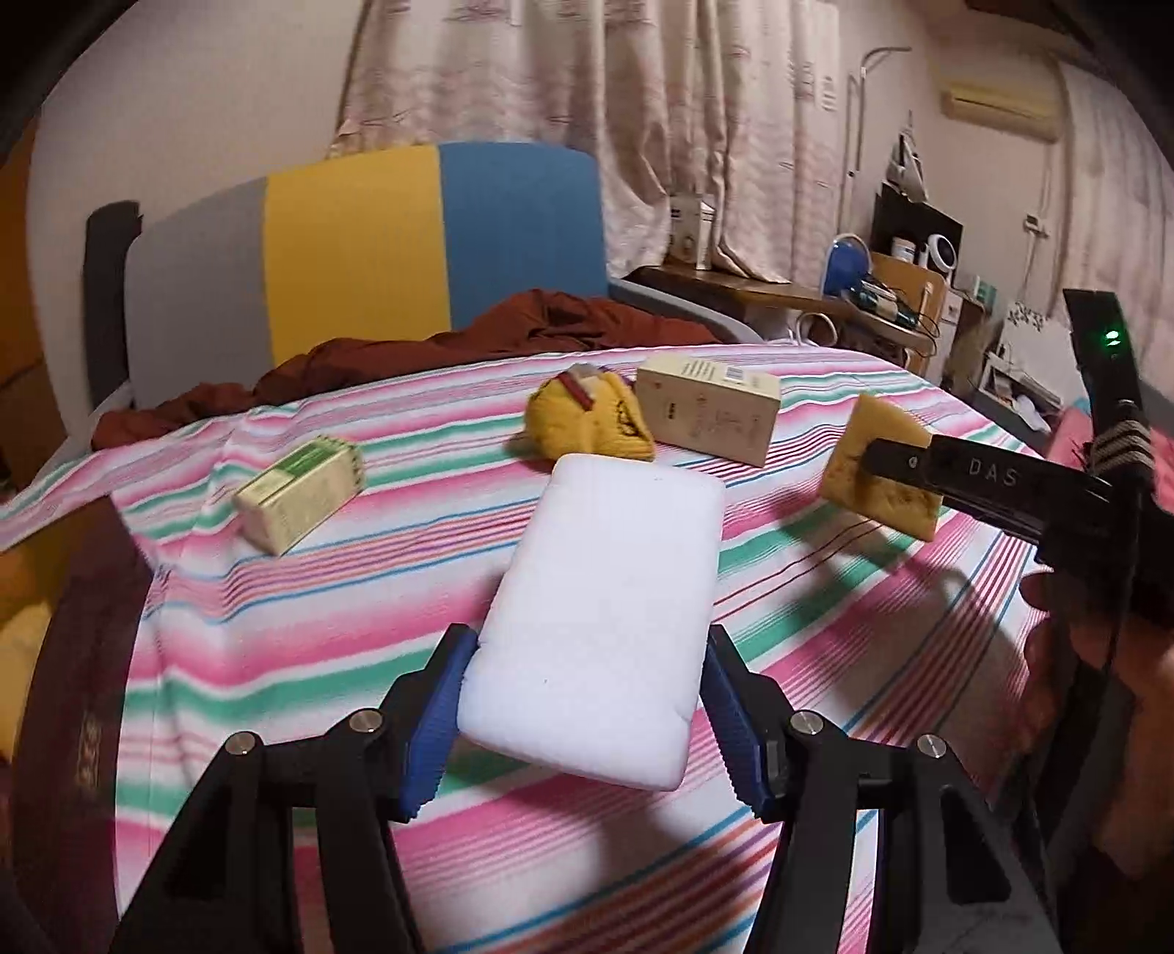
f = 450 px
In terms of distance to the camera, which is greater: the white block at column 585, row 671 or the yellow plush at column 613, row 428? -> the yellow plush
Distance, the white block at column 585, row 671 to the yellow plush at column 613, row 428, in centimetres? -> around 18.0cm
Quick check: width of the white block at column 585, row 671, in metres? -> around 0.054m
